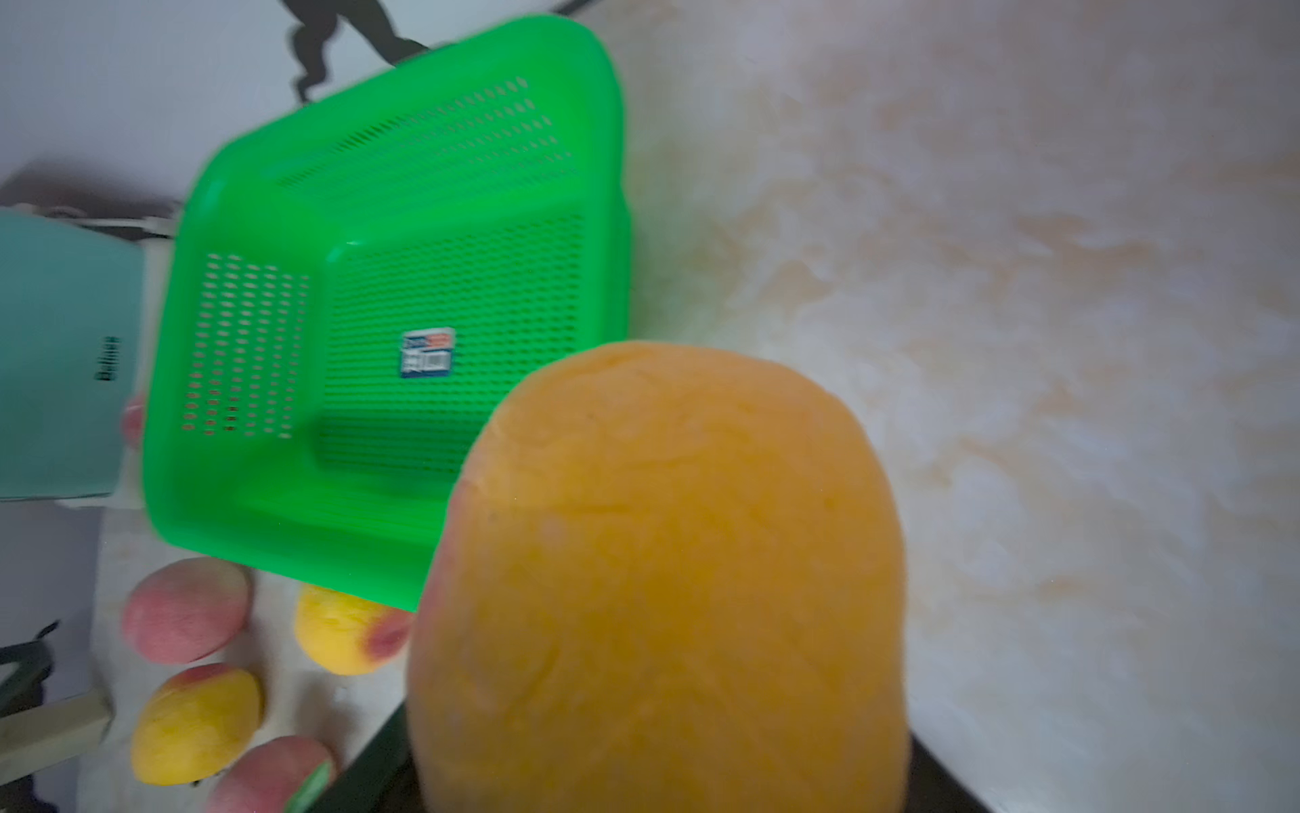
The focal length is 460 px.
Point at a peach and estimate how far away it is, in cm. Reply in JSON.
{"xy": [187, 608], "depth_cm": 37.1}
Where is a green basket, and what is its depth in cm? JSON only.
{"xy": [403, 238], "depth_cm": 37.3}
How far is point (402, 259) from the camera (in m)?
0.371
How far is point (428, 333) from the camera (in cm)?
34.5
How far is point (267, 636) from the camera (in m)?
0.394
